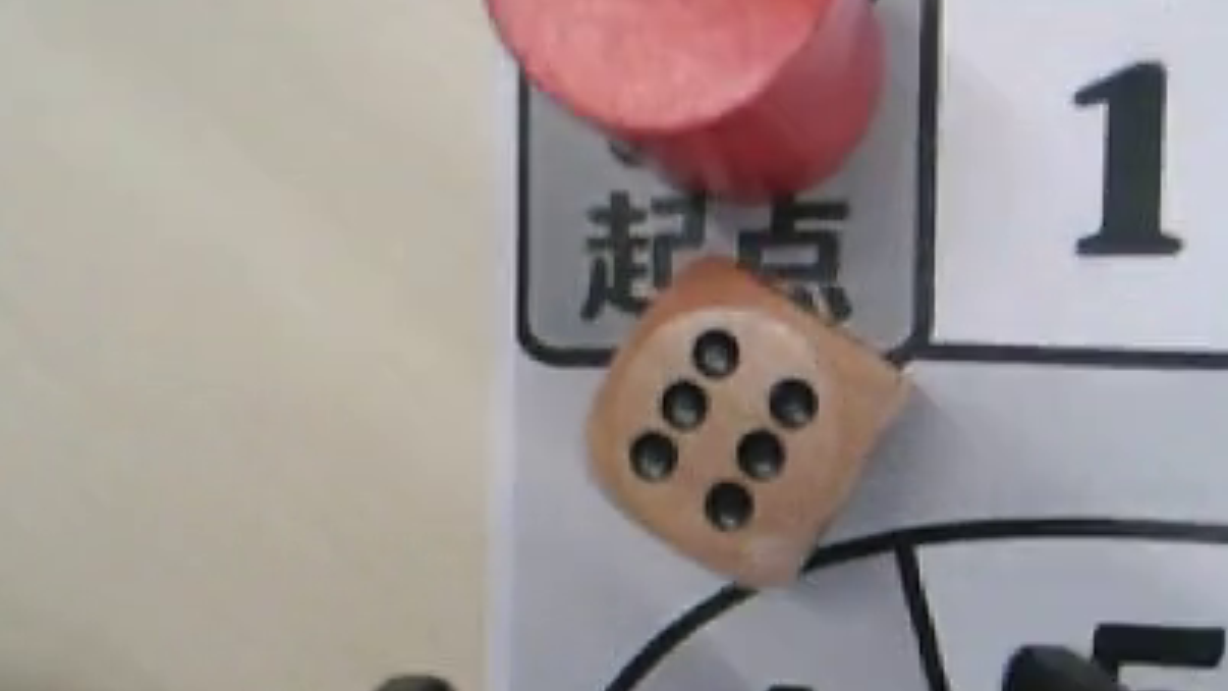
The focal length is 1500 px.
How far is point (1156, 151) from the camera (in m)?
0.18
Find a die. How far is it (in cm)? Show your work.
Location: (737, 423)
Edges: (661, 536), (804, 309)
Span in pixels = sqrt((804 - 661)**2 + (536 - 309)**2) = 268 px
Real span ~ 2.9 cm
Depth = focal length * real span / span in pixels = 1500 * 2.9 / 268 = 16.2 cm
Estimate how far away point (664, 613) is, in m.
0.20
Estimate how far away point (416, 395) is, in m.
0.20
